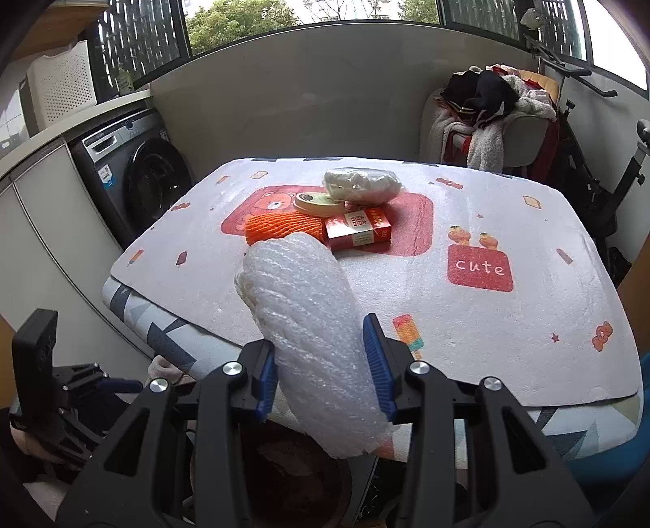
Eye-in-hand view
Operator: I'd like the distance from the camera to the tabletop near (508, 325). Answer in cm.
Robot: 21.5 centimetres
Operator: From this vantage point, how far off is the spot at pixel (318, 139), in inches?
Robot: 46.8 inches
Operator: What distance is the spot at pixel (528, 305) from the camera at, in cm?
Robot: 22.3 centimetres
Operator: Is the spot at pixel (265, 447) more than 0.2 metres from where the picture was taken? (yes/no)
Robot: Yes
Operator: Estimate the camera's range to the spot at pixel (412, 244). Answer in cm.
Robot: 33.6 centimetres
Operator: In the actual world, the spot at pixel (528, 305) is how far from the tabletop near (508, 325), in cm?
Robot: 4.7 centimetres
